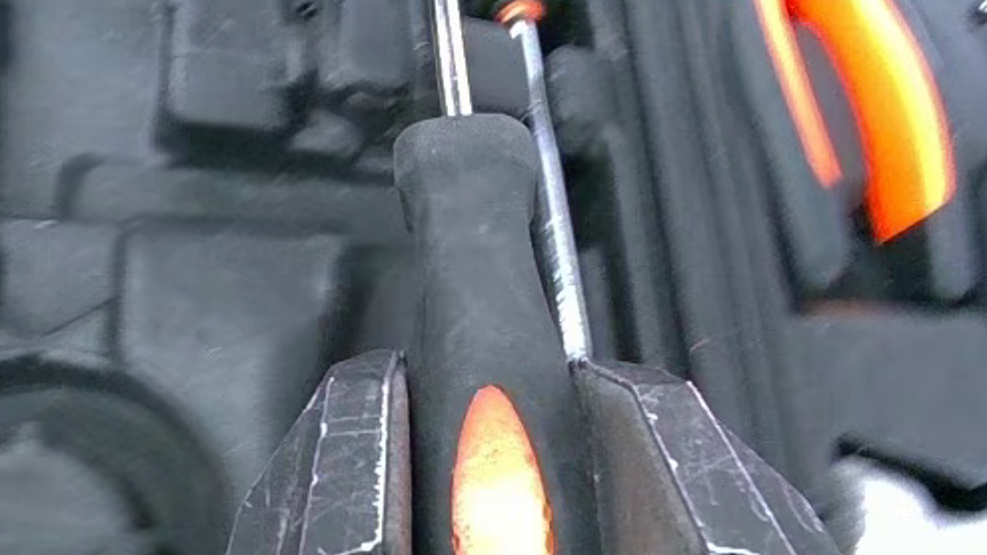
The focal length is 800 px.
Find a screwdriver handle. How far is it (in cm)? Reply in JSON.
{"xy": [466, 170], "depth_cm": 12.3}
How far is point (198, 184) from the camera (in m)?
0.140
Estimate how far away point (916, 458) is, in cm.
14.2
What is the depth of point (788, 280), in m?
0.144
